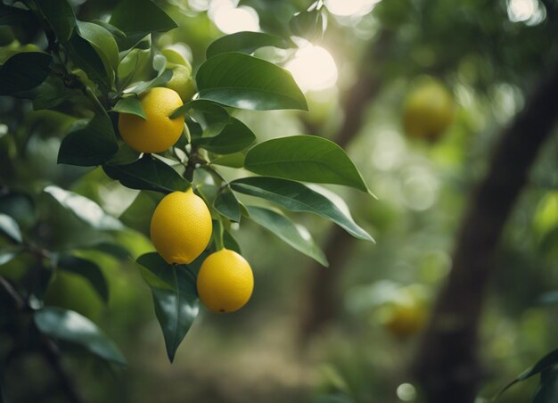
is the camera less than 68 in away from the spot at [17, 127]
Answer:
yes
is the camera less than 10 in away from the lemon near [181, 227]
Answer:
no
is the camera less than 16 in away from the green leaf near [298, 200]
Answer:
no
is the camera less than 40 in away from the spot at [77, 87]
Answer:
yes
is the camera less than 88 in away from the spot at [86, 308]
Answer:
yes
